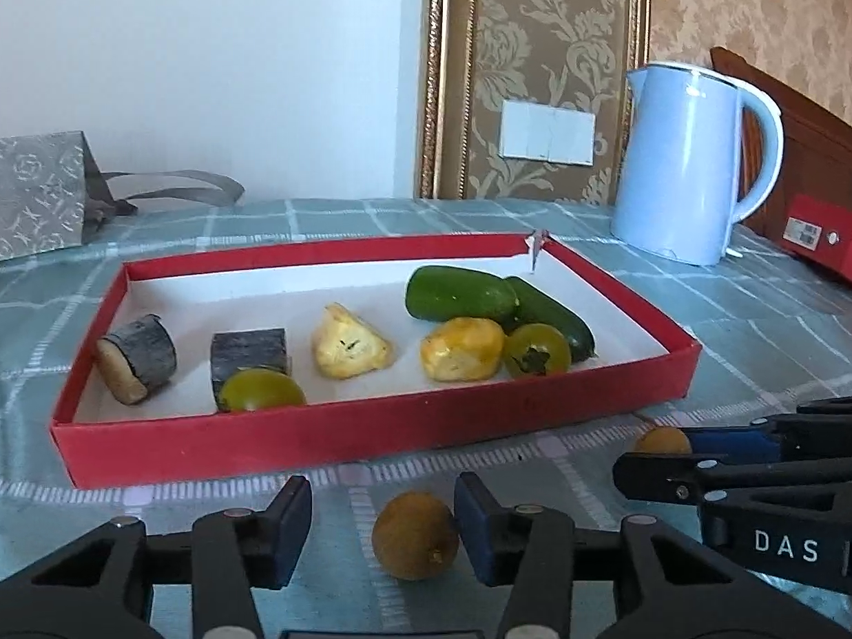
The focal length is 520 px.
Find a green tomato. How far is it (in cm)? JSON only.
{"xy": [538, 349], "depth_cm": 24.6}
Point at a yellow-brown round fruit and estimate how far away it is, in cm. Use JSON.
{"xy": [415, 542], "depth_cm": 14.4}
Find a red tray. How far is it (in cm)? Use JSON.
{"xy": [167, 439], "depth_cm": 17.9}
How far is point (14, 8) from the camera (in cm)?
48.7
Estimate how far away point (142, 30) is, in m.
0.58
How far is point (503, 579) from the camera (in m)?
0.10
